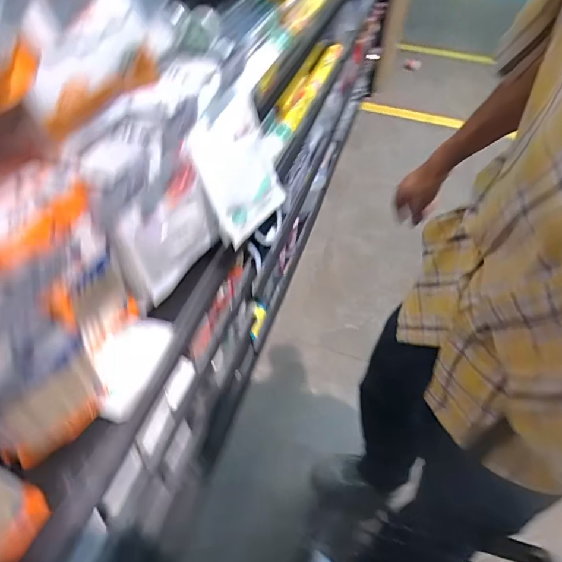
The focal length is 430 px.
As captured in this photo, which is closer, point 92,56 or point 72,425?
point 92,56

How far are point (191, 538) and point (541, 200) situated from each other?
1.227 metres

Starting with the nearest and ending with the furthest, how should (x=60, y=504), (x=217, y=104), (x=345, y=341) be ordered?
(x=60, y=504)
(x=217, y=104)
(x=345, y=341)

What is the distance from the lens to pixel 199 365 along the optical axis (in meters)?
0.865

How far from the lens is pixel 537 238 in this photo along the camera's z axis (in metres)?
0.316

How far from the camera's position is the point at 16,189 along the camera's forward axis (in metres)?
0.474

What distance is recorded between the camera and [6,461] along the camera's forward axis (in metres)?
0.508

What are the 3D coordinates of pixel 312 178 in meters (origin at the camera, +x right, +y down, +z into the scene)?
(0.117, -0.378, 1.596)

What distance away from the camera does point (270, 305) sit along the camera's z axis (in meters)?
1.524

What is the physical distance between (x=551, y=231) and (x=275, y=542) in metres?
1.200

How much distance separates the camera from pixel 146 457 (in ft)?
2.299

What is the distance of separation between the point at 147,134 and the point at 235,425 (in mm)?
1006

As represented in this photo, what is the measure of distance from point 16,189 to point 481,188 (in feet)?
1.656

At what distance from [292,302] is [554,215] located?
4.475 feet

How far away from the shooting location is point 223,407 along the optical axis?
1.320 meters

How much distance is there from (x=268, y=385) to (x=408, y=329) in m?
0.870

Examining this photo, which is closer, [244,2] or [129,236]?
[129,236]

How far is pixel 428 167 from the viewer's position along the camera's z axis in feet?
2.164

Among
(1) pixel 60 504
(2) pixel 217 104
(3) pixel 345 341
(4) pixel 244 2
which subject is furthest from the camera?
(3) pixel 345 341

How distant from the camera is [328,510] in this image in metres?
1.192

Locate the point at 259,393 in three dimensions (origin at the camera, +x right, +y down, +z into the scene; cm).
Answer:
(-7.1, 36.9, 142.0)

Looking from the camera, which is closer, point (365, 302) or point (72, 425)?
point (72, 425)

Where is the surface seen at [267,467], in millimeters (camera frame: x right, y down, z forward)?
(-39, 552, 1278)
